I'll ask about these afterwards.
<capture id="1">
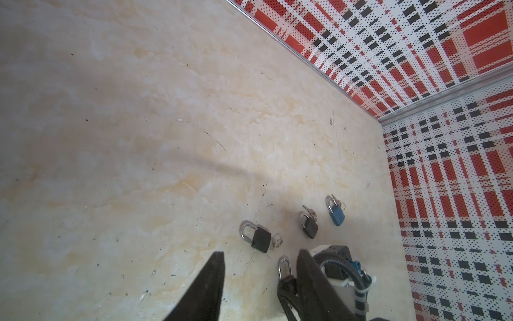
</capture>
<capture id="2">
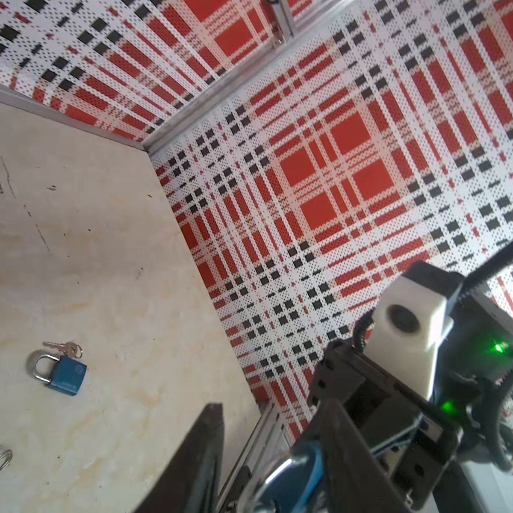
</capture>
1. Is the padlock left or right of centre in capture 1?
Right.
